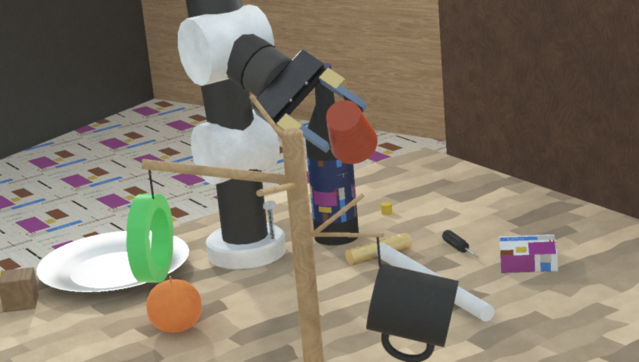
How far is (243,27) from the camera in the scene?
1959mm

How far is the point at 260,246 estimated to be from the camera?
2.178m

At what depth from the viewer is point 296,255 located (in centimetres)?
167.5

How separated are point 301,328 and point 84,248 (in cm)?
70.0

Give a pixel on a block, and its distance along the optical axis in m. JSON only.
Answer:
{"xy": [18, 289], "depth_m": 2.095}

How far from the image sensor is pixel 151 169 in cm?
162.0

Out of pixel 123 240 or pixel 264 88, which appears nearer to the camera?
pixel 264 88

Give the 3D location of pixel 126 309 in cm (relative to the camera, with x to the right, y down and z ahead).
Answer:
(-29.8, 19.9, 207.7)

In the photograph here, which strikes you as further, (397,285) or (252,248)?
(252,248)

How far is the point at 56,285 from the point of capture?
214.2cm

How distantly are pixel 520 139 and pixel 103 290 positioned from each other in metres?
0.880

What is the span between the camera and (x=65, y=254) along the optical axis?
2272mm

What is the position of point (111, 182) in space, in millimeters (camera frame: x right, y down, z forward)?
(-792, 4, 5117)

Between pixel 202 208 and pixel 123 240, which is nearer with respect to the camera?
pixel 123 240

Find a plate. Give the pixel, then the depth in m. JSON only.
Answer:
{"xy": [96, 264], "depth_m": 2.249}

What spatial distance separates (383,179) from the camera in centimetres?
253.5

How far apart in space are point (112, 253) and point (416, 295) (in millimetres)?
828

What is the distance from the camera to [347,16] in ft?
17.536

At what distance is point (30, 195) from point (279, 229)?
2987 mm
